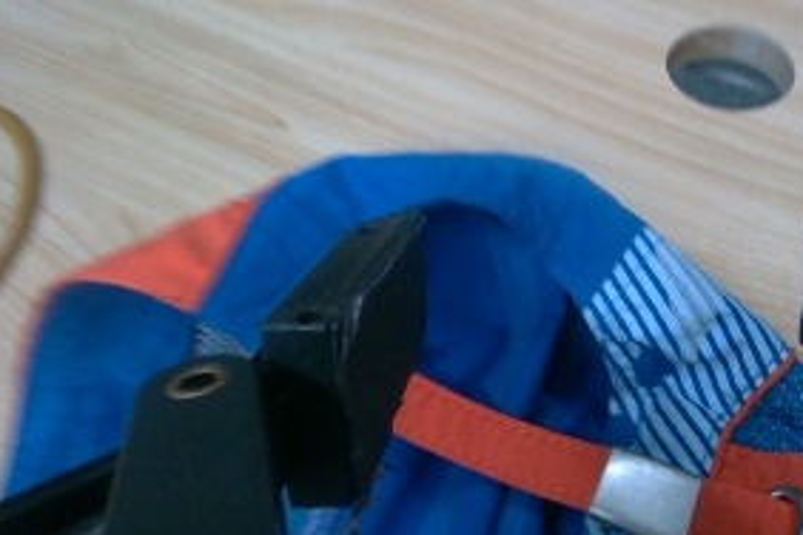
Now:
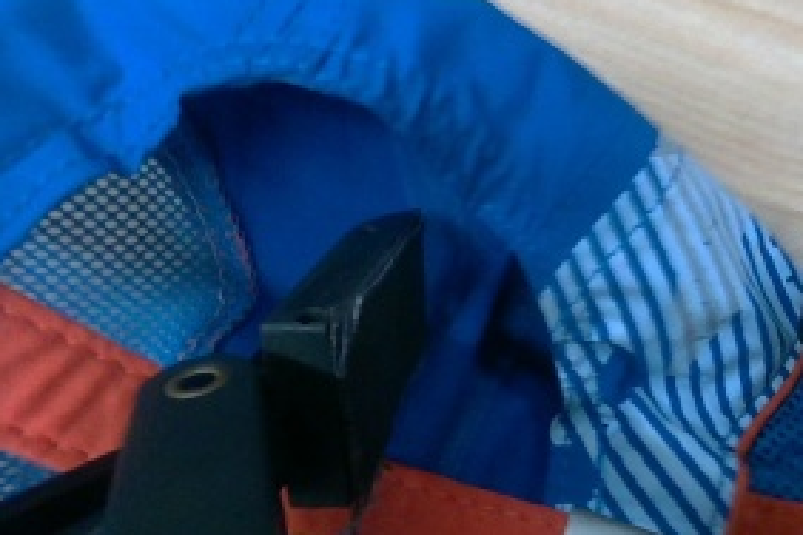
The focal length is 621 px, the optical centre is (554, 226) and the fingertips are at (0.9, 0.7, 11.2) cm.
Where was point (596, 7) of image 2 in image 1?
[624, 170]
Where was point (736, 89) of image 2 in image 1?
[714, 224]
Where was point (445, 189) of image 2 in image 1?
[528, 260]
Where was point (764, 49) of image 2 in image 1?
[732, 198]
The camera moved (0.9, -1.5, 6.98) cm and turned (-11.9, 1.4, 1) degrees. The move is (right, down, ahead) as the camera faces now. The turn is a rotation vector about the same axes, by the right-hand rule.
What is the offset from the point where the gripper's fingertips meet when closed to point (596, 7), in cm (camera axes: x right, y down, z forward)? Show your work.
Same point in image 1: (624, 170)
Lens distortion: small
Without the rotation = (624, 170) rotated by (11.9, -1.4, -1) degrees = (609, 35)
Disparity in y = 35 − 7 = 28 px
Pixels from centre = 35 − 226 = -191 px
Depth = (focal length × move down − pixels from centre × move ahead) ÷ disparity = (621 × (-1.5) − (-191) × 6.98) ÷ 28 = (-931.5 − (-1333.18)) ÷ 28 = 401.68 ÷ 28 = 14.3 cm
Right of the camera = (x − centre x) × depth ÷ focal length = (596 − 554) × 14.3 ÷ 621 = 1.0 cm
Down from the camera = (y − centre y) × depth ÷ focal length = (7 − 226) × 14.3 ÷ 621 = -5.0 cm
Offset = (right, down, depth) − fingertips = (1.0, -5.0, 14.3) − (0.9, 0.7, 11.2) = (0.1, -5.7, 3.1) cm
If I closed now, would that point be between the fingertips? no
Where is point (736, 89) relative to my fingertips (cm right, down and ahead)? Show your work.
Same point in image 1: (714, 224)
Lens distortion: small
Without the rotation = (714, 224) rotated by (11.9, -1.4, -1) degrees = (700, 91)
Disparity in x = 700 − 736 = -36 px
Pixels from centre = 700 − 554 = 146 px
Depth = (focal length × move right − pixels from centre × move ahead) ÷ disparity = (621 × 0.9 − 146 × 6.98) ÷ (-36) = (558.9 − 1019.08) ÷ (-36) = -460.18 ÷ (-36) = 12.8 cm
Right of the camera = (x − centre x) × depth ÷ focal length = (736 − 554) × 12.8 ÷ 621 = 3.8 cm
Down from the camera = (y − centre y) × depth ÷ focal length = (89 − 226) × 12.8 ÷ 621 = -2.8 cm
Offset = (right, down, depth) − fingertips = (3.8, -2.8, 12.8) − (0.9, 0.7, 11.2) = (2.9, -3.5, 1.6) cm
If I closed now, would that point be between the fingertips? no
